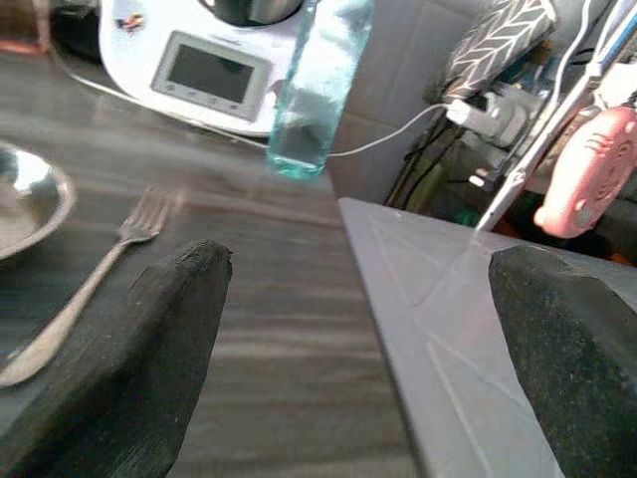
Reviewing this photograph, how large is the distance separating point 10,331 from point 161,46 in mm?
395

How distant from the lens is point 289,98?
429 millimetres

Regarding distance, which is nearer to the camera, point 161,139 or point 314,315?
point 314,315

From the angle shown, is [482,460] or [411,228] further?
[411,228]

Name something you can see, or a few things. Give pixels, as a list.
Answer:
- water bottle (320, 84)

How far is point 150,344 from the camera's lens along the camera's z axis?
62 millimetres

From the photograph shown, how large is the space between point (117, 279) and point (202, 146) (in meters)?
0.252

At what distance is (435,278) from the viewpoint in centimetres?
37.0

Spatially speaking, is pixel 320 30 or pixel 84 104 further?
pixel 84 104

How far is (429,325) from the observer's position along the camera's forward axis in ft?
0.992

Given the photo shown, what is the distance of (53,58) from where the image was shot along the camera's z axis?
0.549 metres

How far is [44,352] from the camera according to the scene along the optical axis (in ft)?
0.598

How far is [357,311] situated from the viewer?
0.285 metres

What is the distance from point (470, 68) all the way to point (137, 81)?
0.471 metres

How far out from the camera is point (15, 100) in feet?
1.324

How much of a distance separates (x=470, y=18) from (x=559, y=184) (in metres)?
0.478

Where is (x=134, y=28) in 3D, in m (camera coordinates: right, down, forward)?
(-0.218, -0.242, 0.473)

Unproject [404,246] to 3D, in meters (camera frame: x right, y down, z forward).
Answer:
(0.088, 0.014, 0.408)
